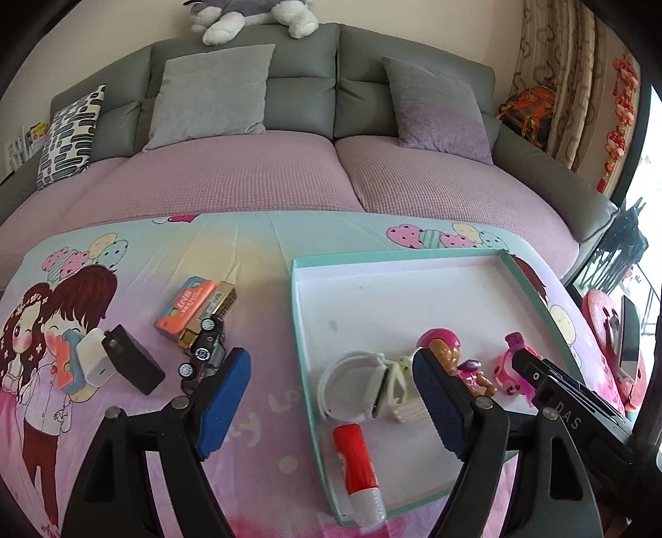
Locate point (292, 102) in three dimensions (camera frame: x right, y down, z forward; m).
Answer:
(-0.126, -0.621, 0.697)

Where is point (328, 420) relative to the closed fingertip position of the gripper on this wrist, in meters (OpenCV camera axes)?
(-0.001, 0.065, 0.040)

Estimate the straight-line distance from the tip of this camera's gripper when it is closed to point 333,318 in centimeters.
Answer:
10.6

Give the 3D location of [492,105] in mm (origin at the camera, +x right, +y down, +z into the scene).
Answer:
(780, -861, 802)

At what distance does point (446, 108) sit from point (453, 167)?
27.4 cm

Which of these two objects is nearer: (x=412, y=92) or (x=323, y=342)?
(x=323, y=342)

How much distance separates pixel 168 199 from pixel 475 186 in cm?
68.8

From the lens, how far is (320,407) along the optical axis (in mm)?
165

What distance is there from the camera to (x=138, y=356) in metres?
0.148

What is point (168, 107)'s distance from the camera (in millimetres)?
524

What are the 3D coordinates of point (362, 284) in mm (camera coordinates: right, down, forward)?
(34, -1, 267)

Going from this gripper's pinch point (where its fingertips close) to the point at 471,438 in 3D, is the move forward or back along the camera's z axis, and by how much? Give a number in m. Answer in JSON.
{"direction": "back", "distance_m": 0.071}

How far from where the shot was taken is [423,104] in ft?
2.075

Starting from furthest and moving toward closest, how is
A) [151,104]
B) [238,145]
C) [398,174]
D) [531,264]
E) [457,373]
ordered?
[151,104] > [238,145] > [398,174] > [531,264] > [457,373]

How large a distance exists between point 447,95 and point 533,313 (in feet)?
2.670

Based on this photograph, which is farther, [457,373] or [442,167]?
[442,167]

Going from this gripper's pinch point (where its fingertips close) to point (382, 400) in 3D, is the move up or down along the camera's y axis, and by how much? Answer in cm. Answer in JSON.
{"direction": "down", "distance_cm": 4.4}

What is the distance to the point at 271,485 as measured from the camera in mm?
137

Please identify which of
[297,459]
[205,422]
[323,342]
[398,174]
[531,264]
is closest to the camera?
[205,422]

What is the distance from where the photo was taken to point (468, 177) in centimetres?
56.9

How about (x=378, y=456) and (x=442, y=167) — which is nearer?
(x=378, y=456)

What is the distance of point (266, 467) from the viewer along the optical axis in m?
0.147

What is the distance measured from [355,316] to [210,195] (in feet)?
1.093

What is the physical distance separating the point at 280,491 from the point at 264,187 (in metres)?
0.436

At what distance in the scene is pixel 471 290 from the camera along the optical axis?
0.276 meters

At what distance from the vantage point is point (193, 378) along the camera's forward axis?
160 millimetres

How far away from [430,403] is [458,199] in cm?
50.6
